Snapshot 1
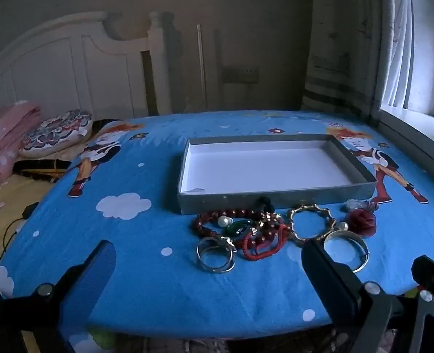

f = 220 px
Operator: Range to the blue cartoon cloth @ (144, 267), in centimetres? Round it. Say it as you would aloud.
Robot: Twenty-two centimetres
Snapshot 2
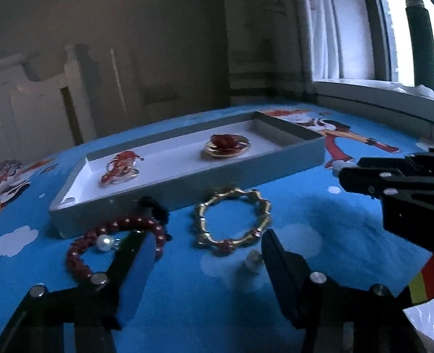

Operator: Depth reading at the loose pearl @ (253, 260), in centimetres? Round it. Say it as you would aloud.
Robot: Thirteen centimetres
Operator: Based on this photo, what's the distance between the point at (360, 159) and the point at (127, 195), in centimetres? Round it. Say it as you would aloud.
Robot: Twenty centimetres
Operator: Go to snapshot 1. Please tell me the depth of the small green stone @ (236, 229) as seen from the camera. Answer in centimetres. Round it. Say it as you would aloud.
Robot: Twenty-six centimetres
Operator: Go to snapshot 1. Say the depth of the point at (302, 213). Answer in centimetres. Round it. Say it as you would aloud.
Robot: Twenty-eight centimetres
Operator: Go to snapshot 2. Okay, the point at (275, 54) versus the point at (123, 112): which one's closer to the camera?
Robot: The point at (275, 54)
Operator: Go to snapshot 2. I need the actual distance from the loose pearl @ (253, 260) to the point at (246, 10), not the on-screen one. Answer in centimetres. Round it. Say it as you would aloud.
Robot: Eighty-five centimetres
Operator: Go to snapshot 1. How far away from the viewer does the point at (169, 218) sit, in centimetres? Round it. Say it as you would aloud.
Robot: Twenty-eight centimetres
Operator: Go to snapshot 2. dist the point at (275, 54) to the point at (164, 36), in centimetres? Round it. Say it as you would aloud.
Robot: Fifty-two centimetres
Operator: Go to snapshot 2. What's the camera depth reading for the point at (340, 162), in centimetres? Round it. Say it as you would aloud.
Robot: Sixteen centimetres
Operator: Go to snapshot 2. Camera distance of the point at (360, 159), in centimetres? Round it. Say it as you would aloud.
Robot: Sixteen centimetres
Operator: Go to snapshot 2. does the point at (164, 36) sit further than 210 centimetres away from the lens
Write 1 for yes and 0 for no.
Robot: 0
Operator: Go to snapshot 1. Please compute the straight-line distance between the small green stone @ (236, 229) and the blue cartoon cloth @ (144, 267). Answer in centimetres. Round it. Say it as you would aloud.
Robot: Eleven centimetres
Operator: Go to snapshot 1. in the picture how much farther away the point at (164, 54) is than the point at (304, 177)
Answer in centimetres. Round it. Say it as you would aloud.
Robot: Fifty-seven centimetres
